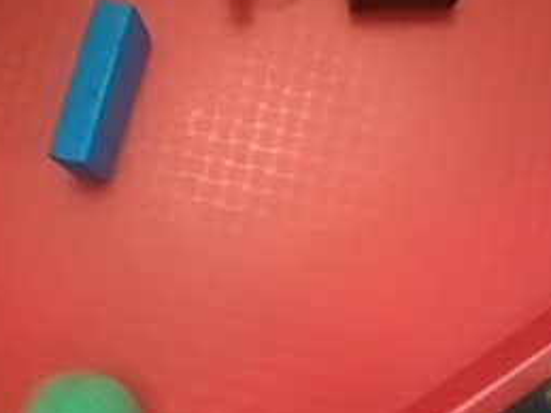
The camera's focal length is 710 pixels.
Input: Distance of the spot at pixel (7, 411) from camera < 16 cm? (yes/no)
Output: No.
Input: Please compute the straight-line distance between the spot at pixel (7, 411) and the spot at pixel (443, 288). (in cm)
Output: 17.3 cm.
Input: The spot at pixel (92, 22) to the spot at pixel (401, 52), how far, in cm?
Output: 11.8 cm.
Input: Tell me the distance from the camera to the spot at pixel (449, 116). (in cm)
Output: 27.6 cm.
